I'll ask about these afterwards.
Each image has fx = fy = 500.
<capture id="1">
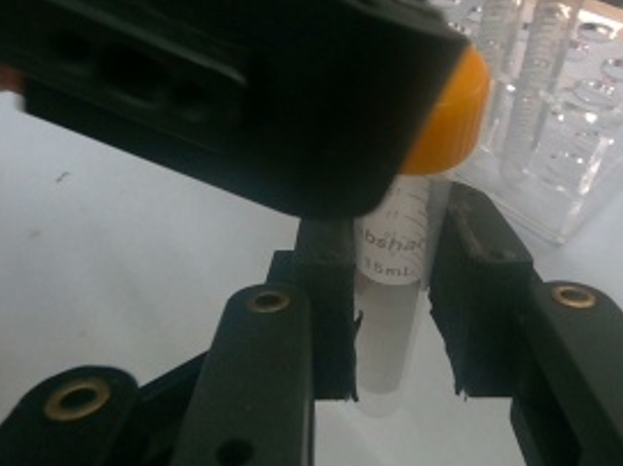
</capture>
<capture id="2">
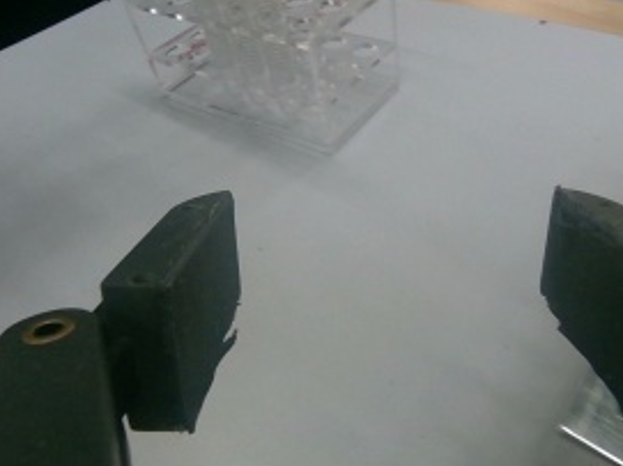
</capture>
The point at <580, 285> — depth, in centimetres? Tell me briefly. Somewhere near 8.6 cm.
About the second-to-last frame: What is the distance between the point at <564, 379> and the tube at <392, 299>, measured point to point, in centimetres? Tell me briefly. Close to 3.9 cm.
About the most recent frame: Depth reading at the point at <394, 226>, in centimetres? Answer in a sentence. It's roughly 25.3 cm from the lens.
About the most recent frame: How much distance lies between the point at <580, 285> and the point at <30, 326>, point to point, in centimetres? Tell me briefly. Straight line: 8.8 cm.
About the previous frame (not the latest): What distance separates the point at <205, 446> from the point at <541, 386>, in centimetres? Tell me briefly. Close to 4.8 cm.
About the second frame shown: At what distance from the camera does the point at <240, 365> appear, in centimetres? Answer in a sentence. The camera is 21.6 cm from the point at <240, 365>.
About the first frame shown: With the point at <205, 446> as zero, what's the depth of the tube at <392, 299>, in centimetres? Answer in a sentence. The tube at <392, 299> sits 4.4 cm further back.
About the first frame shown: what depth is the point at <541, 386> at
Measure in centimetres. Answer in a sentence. It's roughly 7.0 cm from the lens.
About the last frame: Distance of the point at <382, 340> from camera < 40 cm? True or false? true
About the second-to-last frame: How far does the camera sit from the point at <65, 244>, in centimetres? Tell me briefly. Close to 24.9 cm.
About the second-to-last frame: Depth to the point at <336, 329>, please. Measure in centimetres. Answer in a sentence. Its depth is about 7.9 cm.
